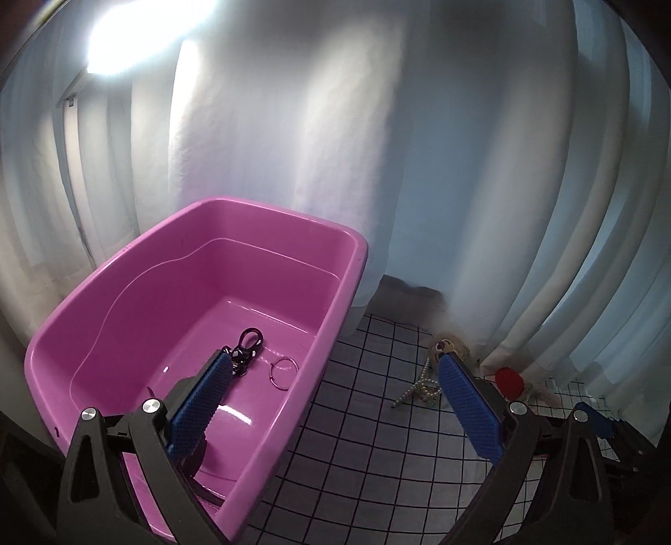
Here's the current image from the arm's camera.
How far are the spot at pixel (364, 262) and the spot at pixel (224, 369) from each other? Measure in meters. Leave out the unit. 0.194
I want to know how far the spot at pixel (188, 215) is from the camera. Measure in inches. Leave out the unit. 11.7
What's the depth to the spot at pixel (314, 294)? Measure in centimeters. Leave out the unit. 36.9
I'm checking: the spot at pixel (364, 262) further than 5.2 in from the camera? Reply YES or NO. YES
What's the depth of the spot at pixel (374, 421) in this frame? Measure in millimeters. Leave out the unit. 317
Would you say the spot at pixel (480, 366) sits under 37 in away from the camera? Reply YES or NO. YES
